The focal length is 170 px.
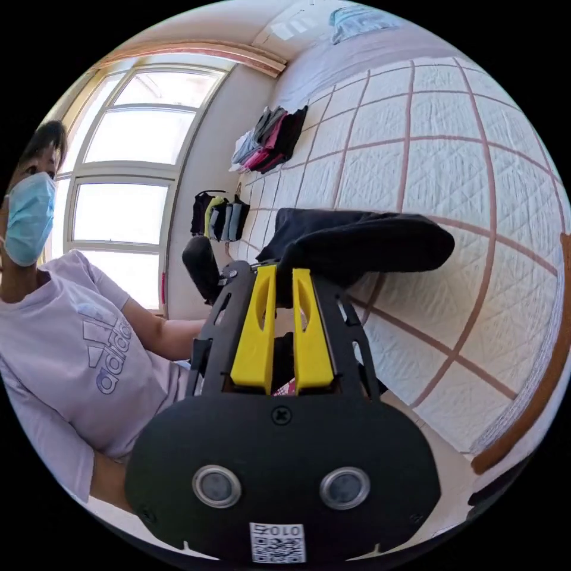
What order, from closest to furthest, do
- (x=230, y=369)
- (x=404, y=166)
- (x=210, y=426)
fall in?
(x=210, y=426), (x=230, y=369), (x=404, y=166)

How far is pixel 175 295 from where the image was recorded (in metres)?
1.36

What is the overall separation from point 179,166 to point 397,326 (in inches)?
69.66

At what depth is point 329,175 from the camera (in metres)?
0.40

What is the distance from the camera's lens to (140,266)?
1271 millimetres

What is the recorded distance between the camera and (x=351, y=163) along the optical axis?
0.33 meters

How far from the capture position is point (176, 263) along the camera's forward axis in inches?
49.36

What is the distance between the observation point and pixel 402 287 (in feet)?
0.82

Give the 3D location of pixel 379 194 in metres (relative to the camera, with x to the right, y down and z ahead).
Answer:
(0.196, -0.201, 0.282)

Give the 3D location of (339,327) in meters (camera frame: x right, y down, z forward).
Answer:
(0.027, 0.018, 0.078)

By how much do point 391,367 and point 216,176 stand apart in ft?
5.10

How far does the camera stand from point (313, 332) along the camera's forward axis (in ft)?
0.25

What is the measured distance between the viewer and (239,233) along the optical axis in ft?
3.21

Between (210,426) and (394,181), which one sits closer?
(210,426)

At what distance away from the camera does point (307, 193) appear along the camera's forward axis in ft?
1.57

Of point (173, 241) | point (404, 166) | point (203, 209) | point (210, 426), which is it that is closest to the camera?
point (210, 426)

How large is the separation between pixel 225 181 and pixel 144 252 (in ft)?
3.27

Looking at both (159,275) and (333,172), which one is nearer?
(333,172)

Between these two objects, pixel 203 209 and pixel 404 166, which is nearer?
pixel 404 166

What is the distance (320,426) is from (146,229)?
6.092 feet

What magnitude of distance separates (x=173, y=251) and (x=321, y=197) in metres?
1.32

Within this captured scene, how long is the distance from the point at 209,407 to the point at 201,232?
106.7 cm

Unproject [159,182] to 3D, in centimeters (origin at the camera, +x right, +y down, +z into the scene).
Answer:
(-113.4, -96.6, 103.6)
